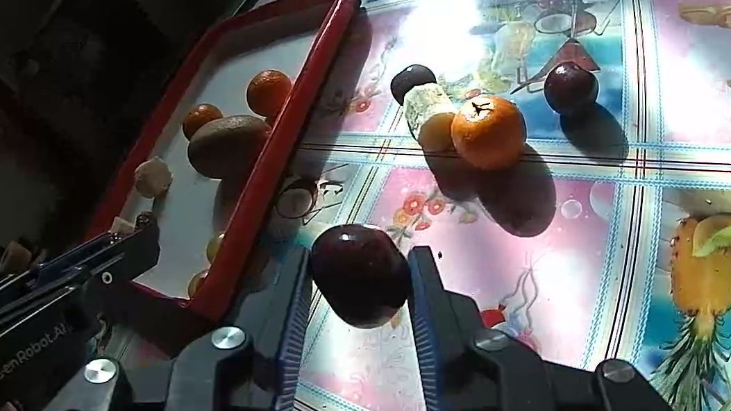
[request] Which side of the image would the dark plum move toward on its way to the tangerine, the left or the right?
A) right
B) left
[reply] A)
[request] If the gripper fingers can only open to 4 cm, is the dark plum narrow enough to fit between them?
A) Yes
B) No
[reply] A)
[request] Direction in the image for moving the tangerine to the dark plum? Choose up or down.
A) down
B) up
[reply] A)
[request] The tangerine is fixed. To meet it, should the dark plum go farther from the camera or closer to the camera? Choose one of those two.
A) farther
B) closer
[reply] A)
